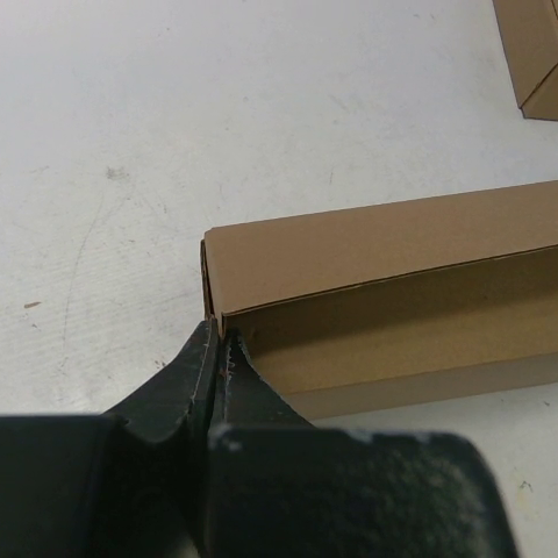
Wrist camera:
If a hand at the photo's centre retreats from the cardboard at 557,40, does it go left or right?
=> Left
If this photo were rotated a quarter turn clockwise, which part would the cardboard at 557,40 end up in, bottom or top?
=> Bottom
